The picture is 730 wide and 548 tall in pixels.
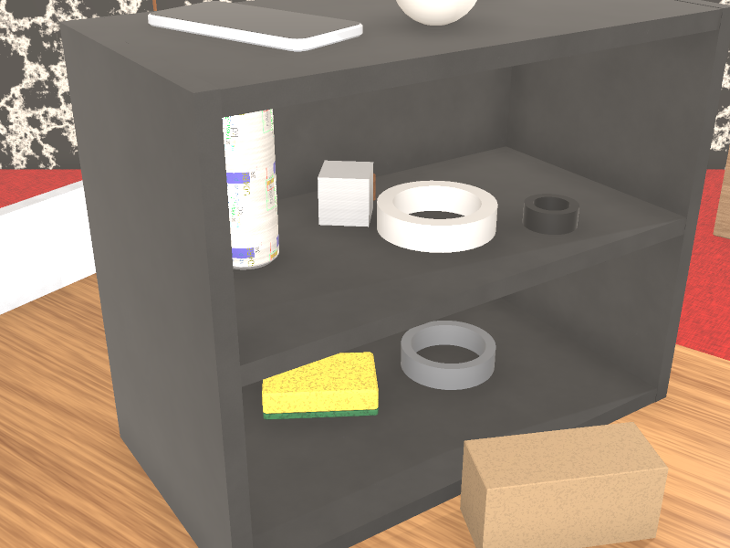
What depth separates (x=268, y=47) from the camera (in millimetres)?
600

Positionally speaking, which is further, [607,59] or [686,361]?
[686,361]

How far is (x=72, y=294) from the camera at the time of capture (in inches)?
43.20

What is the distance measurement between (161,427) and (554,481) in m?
0.307

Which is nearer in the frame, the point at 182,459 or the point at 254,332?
the point at 254,332

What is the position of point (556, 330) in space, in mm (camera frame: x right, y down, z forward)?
(209, 61, 988)

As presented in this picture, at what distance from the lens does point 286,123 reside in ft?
2.681

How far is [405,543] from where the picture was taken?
71.8 centimetres

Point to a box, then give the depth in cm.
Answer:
[562, 488], 68.1 cm

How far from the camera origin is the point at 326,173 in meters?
0.779

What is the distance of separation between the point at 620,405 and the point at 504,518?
231mm

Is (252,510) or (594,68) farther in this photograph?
(594,68)

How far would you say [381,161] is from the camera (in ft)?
2.935

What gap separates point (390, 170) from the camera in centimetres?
90.5

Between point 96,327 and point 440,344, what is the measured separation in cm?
39.0

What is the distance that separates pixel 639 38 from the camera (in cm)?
68.3

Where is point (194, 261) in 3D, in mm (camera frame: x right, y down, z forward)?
(-105, -8, 560)

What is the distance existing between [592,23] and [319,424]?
419 millimetres
